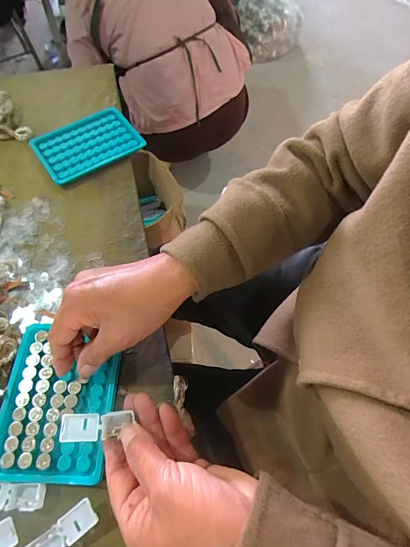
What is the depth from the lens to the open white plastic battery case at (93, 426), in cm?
25.0
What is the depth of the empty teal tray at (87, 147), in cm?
44.0
